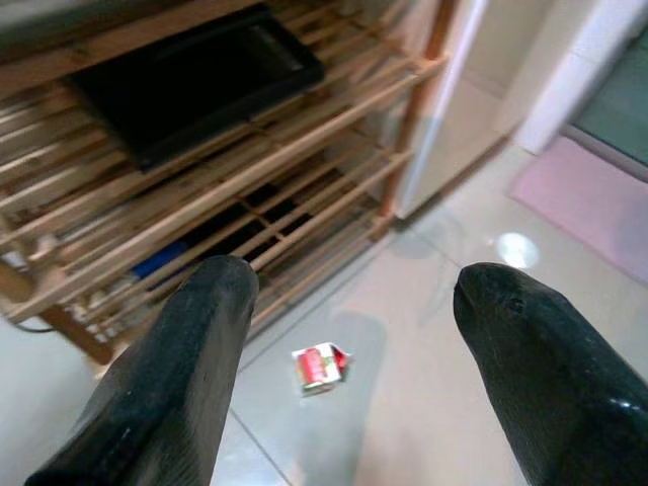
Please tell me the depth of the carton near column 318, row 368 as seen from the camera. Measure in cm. 72.5
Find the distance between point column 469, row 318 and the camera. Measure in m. 0.094
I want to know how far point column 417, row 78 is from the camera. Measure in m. 0.578
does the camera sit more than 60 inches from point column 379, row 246 Nope
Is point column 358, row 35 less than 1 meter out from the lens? Yep
